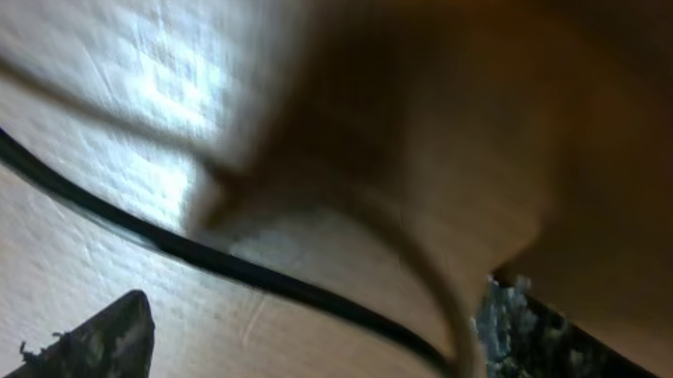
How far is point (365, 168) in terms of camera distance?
8.6cm

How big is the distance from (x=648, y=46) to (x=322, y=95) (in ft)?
0.164

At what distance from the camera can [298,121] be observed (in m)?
0.082

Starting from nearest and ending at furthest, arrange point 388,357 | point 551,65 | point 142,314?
point 551,65 → point 142,314 → point 388,357

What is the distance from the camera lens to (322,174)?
3.46 inches

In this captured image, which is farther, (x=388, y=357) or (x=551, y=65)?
(x=388, y=357)

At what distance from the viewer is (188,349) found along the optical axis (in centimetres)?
12.4

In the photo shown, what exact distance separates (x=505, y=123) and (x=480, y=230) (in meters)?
0.023

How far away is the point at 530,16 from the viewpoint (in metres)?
0.068

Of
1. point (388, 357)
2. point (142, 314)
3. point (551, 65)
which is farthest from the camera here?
point (388, 357)

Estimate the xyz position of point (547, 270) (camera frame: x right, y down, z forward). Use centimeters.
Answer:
(4.2, 1.6, 9.5)

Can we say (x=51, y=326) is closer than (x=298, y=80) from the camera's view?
No

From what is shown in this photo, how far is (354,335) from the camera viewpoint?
11.3 centimetres

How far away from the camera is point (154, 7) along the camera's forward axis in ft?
0.240

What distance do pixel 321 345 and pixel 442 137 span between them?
64 mm

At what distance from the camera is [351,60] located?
0.075 metres

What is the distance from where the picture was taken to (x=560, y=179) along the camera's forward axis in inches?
3.27

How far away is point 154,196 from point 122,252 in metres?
0.021

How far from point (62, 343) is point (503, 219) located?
0.256 feet

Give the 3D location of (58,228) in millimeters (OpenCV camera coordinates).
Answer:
(-67, 10, 105)

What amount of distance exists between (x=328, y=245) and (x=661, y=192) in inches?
2.41

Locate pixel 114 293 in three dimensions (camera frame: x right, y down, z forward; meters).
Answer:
(-0.058, 0.027, 0.115)

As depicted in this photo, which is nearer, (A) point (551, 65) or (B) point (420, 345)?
(A) point (551, 65)
